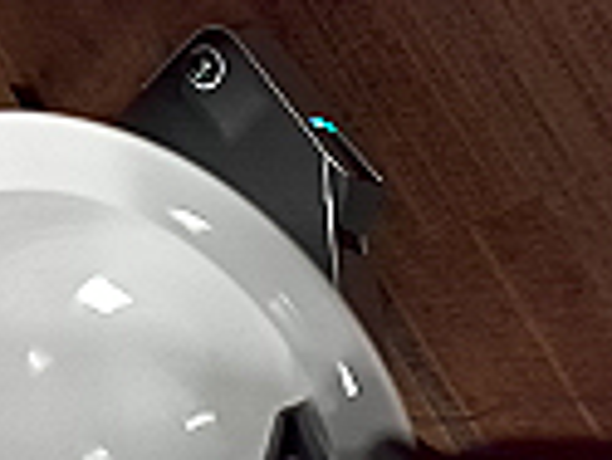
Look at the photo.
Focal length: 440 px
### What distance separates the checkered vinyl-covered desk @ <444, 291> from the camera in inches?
I can't spot any checkered vinyl-covered desk.

